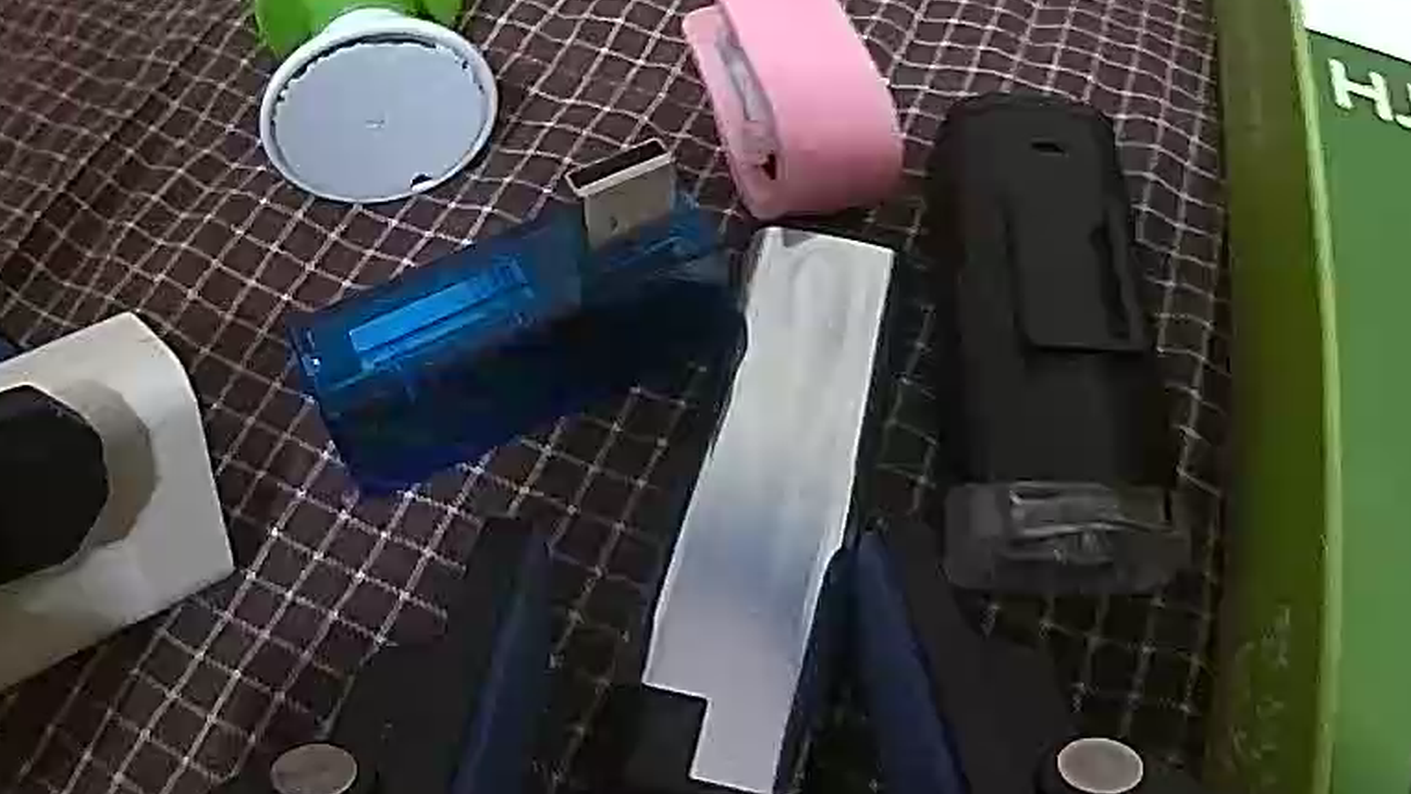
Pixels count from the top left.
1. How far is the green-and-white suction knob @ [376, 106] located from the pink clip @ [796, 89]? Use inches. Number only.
2.3
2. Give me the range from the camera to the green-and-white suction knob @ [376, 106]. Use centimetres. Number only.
15.3
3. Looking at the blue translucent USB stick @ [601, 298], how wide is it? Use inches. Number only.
0.9
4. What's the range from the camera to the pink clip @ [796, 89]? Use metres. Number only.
0.149
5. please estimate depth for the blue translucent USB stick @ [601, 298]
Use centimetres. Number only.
13.3
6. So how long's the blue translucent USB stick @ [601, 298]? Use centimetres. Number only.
5.2
